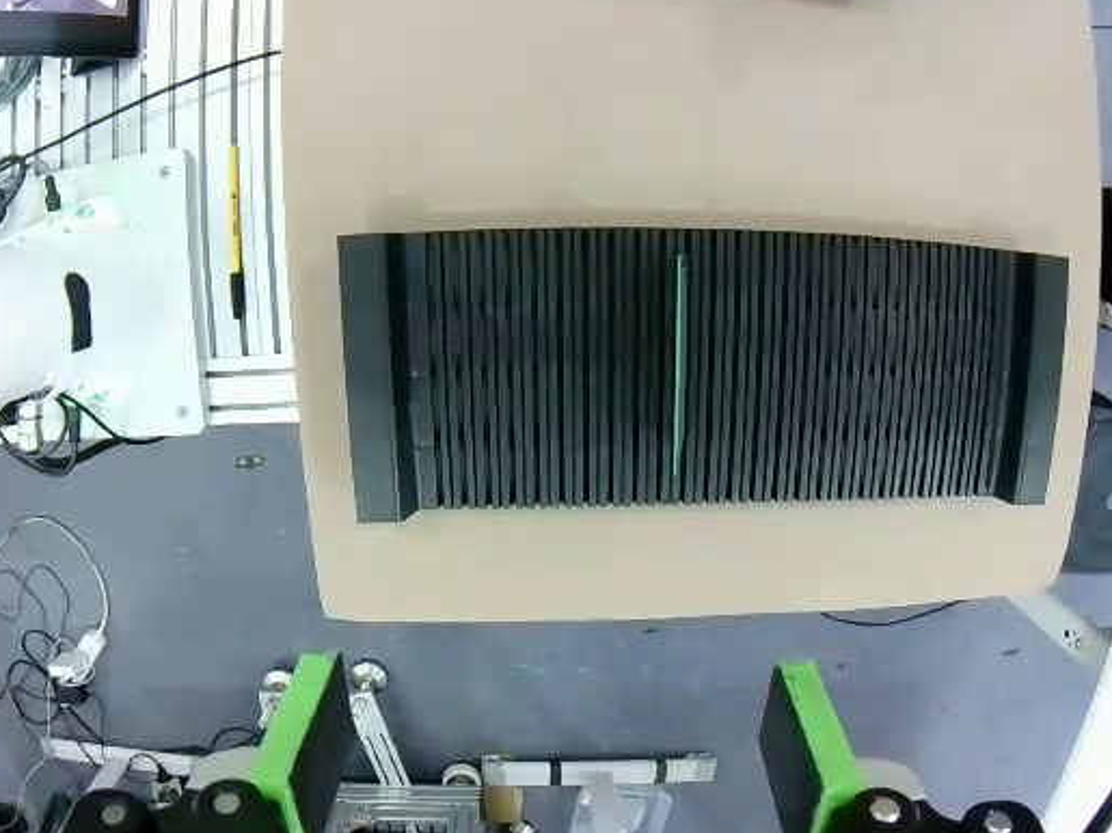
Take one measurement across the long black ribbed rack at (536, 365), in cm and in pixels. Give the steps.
Physical size: about 17.5 cm
Opposite edges: (702, 232), (710, 502)
Size in the image = sqrt((710 - 702)^2 + (502 - 232)^2) = 270 px
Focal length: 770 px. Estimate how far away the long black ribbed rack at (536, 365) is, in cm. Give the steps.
Depth = focal length * physical size / size in the image = 770 * 17.5 / 270 = 49.9 cm
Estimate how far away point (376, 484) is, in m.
0.470
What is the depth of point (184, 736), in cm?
161.9
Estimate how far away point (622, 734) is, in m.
1.612
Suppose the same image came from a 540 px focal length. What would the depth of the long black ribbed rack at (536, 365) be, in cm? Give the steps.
Depth = focal length * physical size / size in the image = 540 * 17.5 / 270 = 35.0 cm
